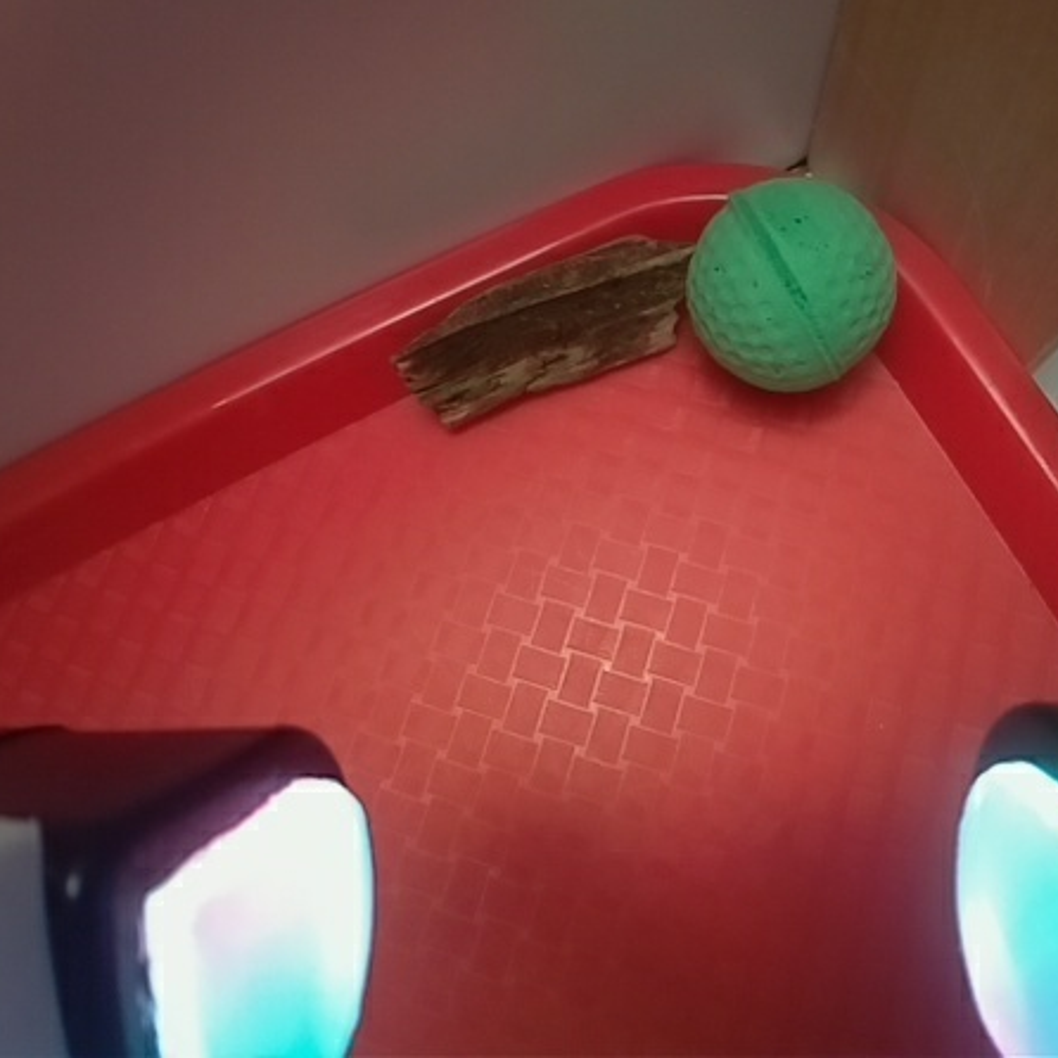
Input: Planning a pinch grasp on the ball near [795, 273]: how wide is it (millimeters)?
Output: Approximately 39 mm.
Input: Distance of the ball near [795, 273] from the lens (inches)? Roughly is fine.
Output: Approximately 5 in.
